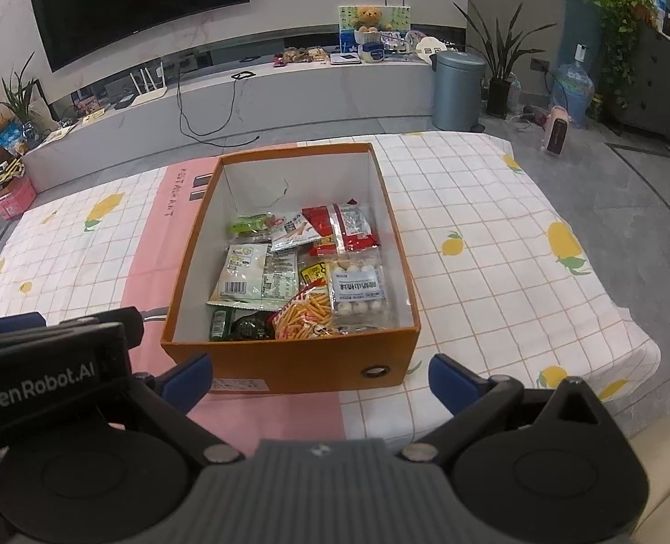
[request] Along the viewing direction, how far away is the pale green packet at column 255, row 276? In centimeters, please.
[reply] The camera is 37.4cm from the pale green packet at column 255, row 276.
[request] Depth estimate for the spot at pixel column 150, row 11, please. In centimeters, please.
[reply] It's roughly 108.1cm from the lens.
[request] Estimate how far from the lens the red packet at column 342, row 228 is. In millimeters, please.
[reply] About 432mm.
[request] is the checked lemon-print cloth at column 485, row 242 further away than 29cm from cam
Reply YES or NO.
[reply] YES
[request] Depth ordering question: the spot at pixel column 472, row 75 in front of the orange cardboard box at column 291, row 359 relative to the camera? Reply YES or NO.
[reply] NO
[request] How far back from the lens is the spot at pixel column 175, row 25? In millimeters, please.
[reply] It's 1240mm away.
